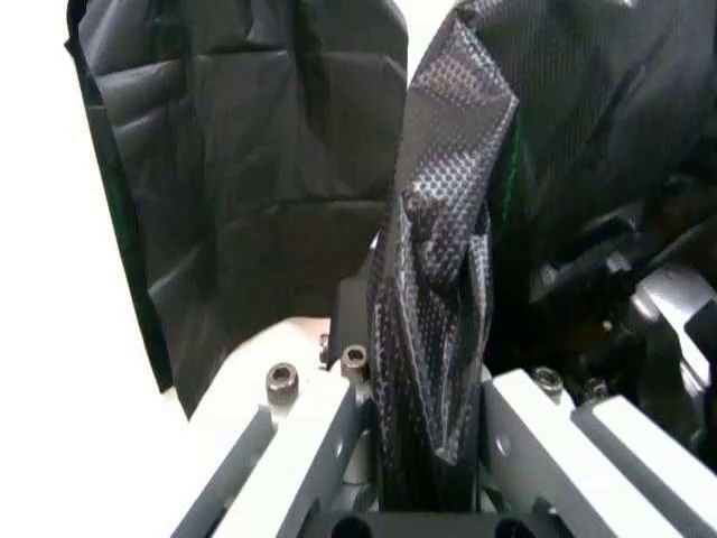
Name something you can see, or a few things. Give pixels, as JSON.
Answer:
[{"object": "film", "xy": [431, 281]}]

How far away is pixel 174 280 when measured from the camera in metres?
0.314

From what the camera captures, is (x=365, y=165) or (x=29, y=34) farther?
(x=365, y=165)

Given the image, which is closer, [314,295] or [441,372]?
[441,372]

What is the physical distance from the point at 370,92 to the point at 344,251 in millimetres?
130

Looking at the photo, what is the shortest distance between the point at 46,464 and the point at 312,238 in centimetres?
29.8

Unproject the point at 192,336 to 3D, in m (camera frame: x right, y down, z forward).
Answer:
(-0.157, 0.045, 0.344)

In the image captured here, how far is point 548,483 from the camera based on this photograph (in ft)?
0.224

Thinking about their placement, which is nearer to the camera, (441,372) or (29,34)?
(441,372)

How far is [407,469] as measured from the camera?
3.33 inches

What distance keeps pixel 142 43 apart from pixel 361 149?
203 millimetres

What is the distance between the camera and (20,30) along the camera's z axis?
0.839ft

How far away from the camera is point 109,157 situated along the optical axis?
29.8 cm

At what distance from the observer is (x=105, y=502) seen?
38.2cm

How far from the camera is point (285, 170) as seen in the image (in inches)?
14.68

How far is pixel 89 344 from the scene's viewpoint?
33.3cm

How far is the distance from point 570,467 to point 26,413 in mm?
422

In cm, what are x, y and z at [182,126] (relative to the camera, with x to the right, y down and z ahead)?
(-14.1, -8.9, 29.1)
